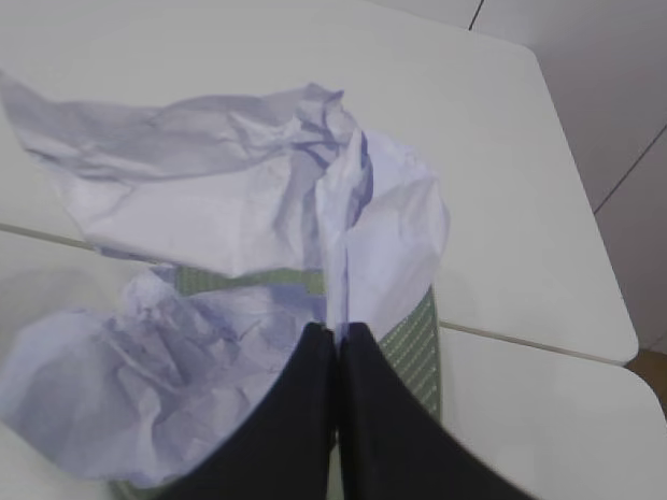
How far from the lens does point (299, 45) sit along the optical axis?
2.272 ft

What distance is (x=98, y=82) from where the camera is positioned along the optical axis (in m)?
0.55

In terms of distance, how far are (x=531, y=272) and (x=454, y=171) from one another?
145 millimetres

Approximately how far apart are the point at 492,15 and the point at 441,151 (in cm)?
33.5

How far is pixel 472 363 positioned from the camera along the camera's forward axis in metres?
0.41

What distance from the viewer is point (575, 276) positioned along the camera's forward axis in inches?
20.06

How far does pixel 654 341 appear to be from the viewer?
132.7cm

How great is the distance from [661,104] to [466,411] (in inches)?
28.32

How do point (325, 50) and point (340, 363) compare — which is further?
point (325, 50)

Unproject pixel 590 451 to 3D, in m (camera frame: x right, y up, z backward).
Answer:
(0.183, -0.144, -0.386)

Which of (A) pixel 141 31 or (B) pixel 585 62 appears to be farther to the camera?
(B) pixel 585 62

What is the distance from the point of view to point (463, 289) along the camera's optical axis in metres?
0.47

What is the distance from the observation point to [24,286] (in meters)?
0.37

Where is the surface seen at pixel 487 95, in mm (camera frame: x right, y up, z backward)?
(210, 211, -713)

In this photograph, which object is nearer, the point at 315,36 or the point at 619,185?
the point at 315,36

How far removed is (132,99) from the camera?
541 millimetres

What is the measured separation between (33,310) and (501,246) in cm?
39.9

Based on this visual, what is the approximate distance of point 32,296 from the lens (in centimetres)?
37.1

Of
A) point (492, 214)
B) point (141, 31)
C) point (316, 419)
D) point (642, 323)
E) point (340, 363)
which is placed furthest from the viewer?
point (642, 323)

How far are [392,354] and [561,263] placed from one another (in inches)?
9.62

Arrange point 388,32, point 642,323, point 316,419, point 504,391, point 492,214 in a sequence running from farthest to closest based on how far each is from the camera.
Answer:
point 642,323 → point 388,32 → point 492,214 → point 504,391 → point 316,419

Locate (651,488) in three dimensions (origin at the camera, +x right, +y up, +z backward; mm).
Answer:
(222, -167, -377)

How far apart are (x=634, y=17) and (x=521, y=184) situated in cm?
38.5
